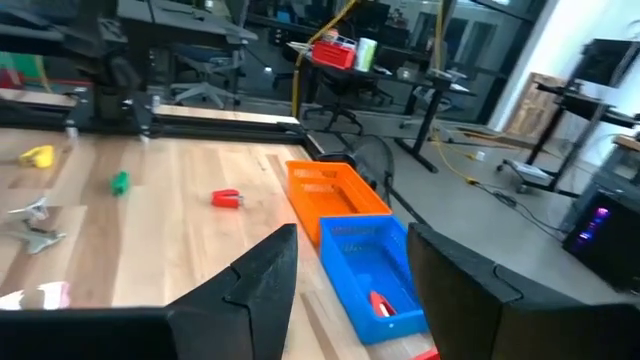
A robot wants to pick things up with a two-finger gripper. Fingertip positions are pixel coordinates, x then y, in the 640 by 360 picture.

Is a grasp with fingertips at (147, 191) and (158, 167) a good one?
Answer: No

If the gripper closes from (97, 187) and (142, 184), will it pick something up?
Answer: Yes

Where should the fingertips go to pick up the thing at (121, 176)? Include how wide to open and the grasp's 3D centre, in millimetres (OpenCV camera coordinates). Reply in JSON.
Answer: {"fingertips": [[105, 185], [136, 187]], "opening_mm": 38, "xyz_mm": [-285, 8, 445]}

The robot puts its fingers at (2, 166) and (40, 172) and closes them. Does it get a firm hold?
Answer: No

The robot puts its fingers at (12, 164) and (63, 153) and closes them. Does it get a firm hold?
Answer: Yes

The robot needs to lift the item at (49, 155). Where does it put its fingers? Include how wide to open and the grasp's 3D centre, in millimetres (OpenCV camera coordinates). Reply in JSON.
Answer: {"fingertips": [[12, 160], [63, 157]], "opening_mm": 54, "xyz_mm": [-409, -31, 455]}

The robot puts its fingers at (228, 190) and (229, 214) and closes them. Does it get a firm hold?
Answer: Yes

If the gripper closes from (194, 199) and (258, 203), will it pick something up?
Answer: Yes

